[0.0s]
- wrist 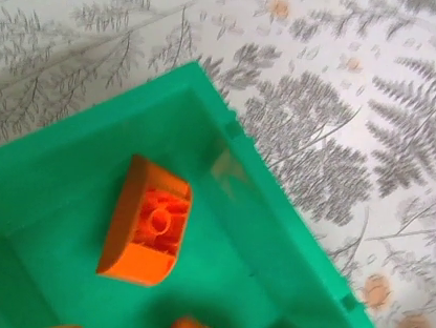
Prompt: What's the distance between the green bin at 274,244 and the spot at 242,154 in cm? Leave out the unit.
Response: 4.5

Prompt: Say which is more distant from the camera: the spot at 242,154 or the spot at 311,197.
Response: spot at 311,197

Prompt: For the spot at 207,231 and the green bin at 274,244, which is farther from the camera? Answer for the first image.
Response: spot at 207,231

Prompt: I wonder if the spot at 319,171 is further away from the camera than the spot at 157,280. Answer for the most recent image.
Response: Yes

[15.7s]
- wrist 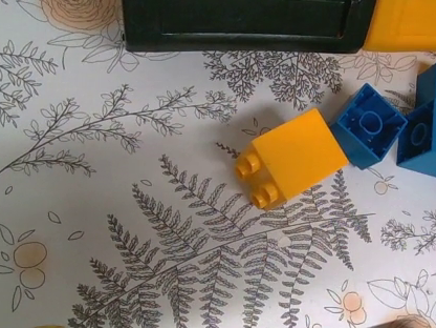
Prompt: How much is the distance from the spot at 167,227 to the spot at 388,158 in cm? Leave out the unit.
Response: 13.4

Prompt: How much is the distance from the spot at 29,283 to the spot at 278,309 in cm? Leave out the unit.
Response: 11.3

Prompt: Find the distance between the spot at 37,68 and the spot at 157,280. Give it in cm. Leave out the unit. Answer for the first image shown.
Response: 14.2

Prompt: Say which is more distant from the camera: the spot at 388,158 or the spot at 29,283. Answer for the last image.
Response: spot at 388,158

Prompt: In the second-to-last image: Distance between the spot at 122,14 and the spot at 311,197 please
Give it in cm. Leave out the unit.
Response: 16.6

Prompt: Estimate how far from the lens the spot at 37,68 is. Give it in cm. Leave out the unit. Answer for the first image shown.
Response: 24.9

